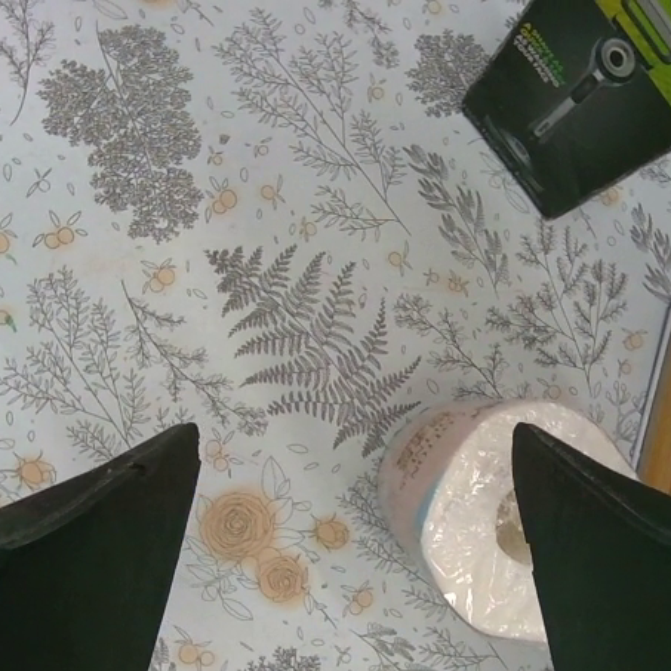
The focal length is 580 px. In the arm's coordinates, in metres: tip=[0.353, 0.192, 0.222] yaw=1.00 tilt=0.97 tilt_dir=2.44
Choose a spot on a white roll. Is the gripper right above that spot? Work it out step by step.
White roll: at (445, 477)
Where the gripper would land: (298, 422)
Offset right in the image ≈ 0.056 m
Offset up in the image ≈ -0.023 m
Image right, in the arm's axes = (cos(yaw), sin(yaw)) = (cos(1.00), sin(1.00)) = (0.540, 0.841)
Image up, in the arm's axes = (-sin(yaw), cos(yaw)) = (-0.841, 0.540)
Move = offset right · image right + offset up · image up = 0.056 · (0.540, 0.841) + (-0.023) · (-0.841, 0.540) = (0.050, 0.035) m
New position = tip + move = (0.353, 0.192) + (0.050, 0.035) = (0.403, 0.227) m
Distance to move = √(0.050² + 0.035²) = 0.061 m
Lined up (within 0.02 m)? 0.061 ≥ 0.02, so no
